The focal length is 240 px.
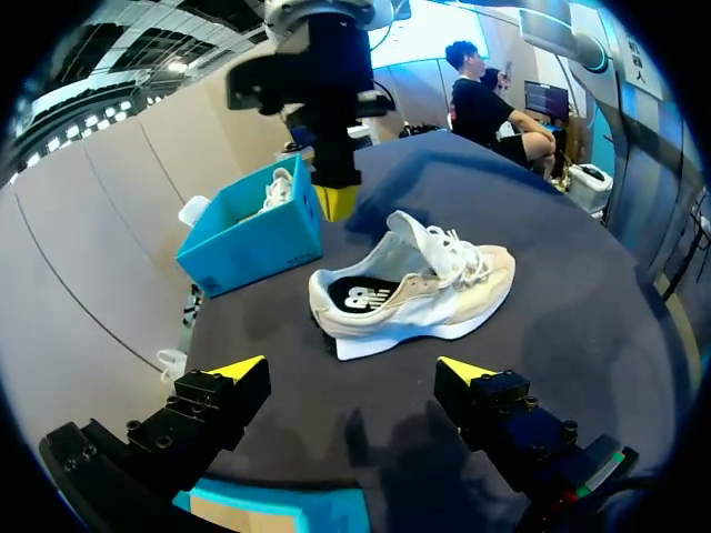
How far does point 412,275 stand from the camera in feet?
0.74

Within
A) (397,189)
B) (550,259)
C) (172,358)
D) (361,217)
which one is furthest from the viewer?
(172,358)

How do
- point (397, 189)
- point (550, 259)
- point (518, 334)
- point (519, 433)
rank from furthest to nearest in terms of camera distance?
point (397, 189)
point (550, 259)
point (518, 334)
point (519, 433)

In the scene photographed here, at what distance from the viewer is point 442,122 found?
5.885ft

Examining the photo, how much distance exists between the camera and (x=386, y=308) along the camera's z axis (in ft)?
0.79

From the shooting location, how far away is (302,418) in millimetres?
261

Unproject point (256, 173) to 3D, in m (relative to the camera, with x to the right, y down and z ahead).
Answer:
(-0.310, -0.315, 0.659)

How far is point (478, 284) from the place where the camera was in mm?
260

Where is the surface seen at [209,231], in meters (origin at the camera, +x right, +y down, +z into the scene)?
(-0.397, -0.113, 0.555)

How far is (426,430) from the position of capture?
0.21 metres

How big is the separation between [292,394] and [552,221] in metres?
0.59

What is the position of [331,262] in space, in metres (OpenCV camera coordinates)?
(-0.042, -0.019, 0.458)

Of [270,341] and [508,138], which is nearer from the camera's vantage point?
[270,341]

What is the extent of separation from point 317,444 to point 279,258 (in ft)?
1.13

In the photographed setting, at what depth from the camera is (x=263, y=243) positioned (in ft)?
1.39

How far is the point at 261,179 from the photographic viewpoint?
2.209 ft

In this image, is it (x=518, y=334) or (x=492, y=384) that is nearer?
(x=492, y=384)

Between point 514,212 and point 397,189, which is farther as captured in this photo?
point 397,189

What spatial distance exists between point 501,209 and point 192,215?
1.88m

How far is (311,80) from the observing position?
11.5 cm

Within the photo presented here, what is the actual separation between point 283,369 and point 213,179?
2.56 m

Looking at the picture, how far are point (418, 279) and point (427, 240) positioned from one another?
45 mm

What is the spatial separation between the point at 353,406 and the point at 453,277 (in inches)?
7.69
